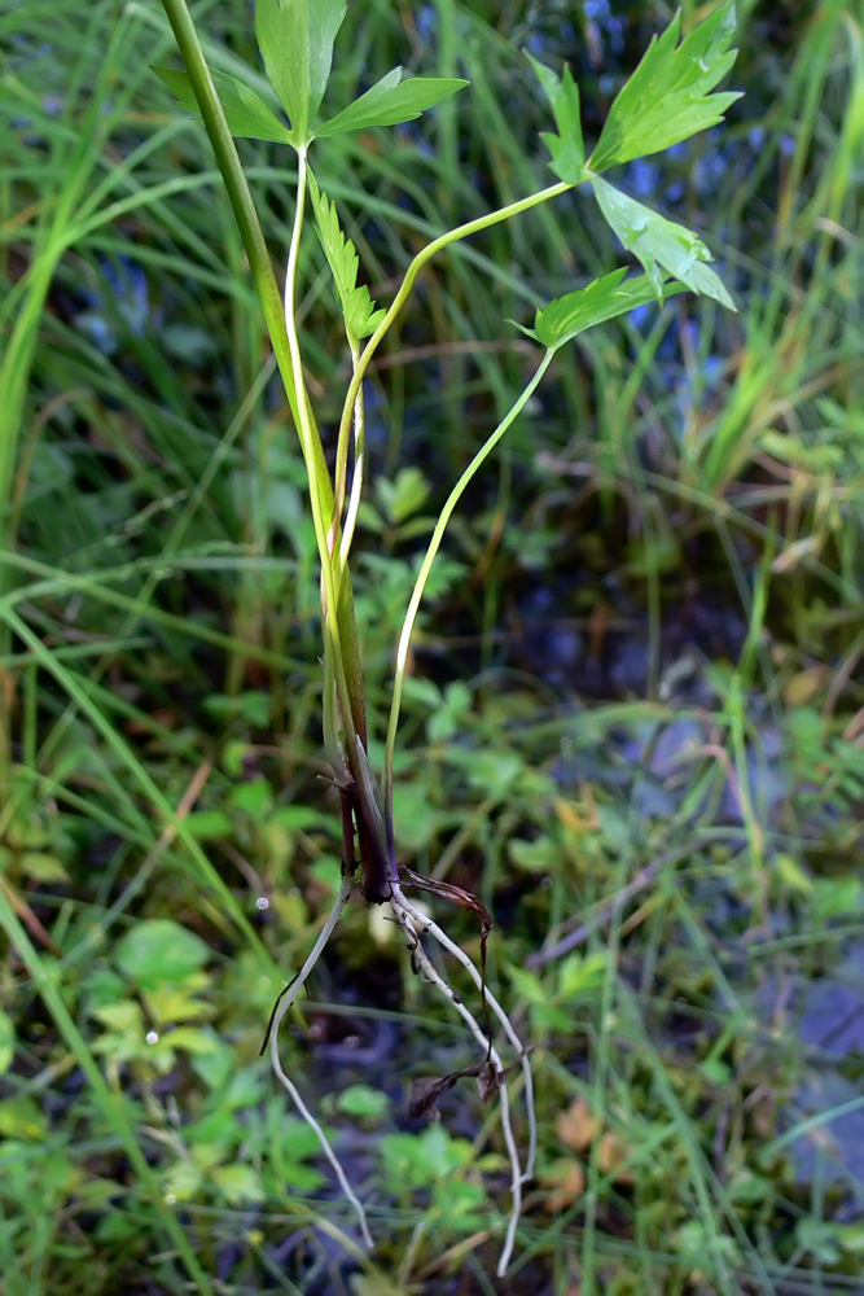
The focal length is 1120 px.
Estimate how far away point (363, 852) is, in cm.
32.3
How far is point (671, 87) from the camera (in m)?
0.29
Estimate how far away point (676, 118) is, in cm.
29.5
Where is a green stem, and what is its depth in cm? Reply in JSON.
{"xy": [422, 583], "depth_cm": 30.1}
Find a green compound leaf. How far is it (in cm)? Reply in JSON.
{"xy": [343, 268], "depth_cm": 28.8}
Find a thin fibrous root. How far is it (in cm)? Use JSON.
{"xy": [413, 933], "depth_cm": 32.7}
